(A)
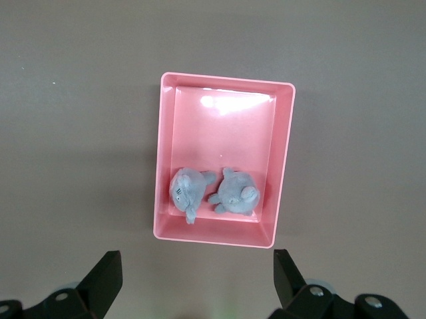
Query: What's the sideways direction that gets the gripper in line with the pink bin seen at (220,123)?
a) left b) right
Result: b) right
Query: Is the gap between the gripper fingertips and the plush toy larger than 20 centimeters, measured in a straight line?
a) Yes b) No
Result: a) Yes
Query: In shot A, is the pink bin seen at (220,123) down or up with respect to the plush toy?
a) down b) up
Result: b) up
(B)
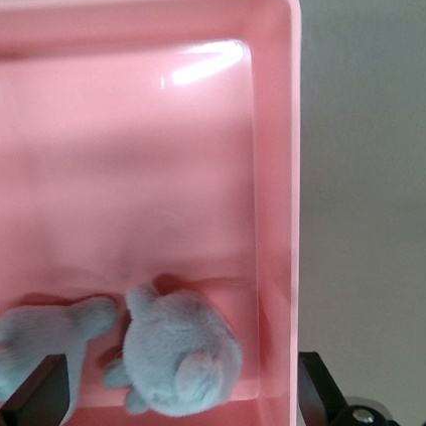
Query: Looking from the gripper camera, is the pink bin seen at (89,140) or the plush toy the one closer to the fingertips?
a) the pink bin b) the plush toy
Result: b) the plush toy
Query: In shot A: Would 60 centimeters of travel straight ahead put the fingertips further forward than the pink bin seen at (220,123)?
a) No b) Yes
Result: b) Yes
